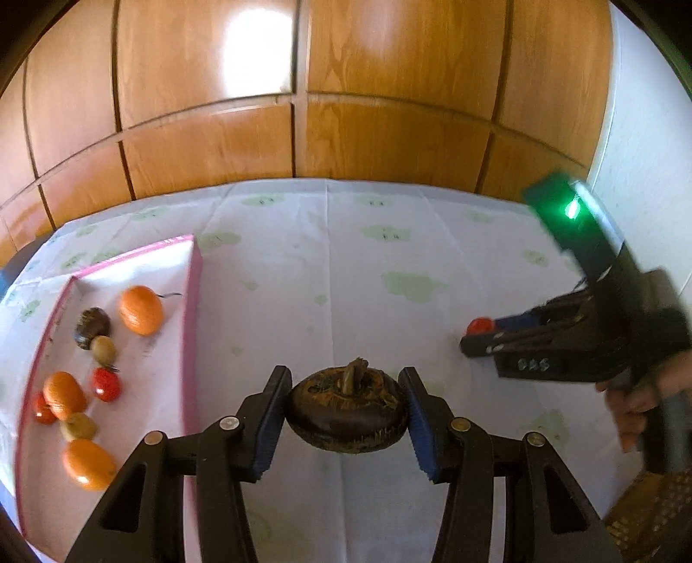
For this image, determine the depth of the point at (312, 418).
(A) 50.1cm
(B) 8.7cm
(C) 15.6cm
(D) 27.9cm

(B) 8.7cm

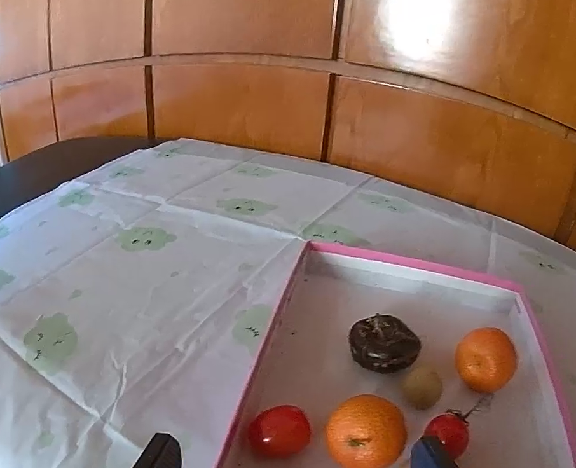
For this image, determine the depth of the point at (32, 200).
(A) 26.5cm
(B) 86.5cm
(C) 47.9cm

(C) 47.9cm

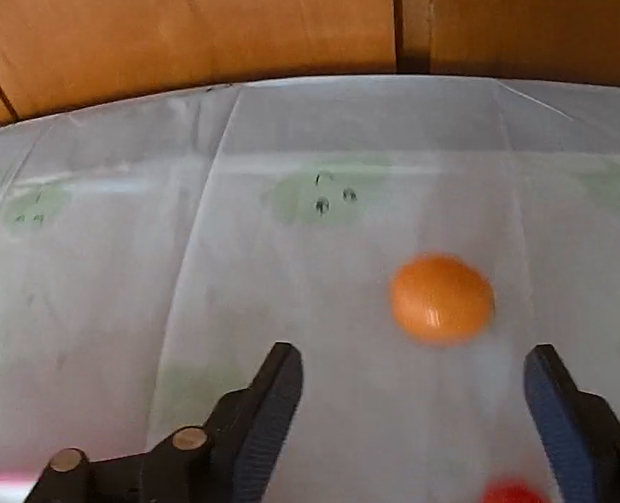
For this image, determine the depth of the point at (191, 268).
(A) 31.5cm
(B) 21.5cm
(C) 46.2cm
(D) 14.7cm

(B) 21.5cm

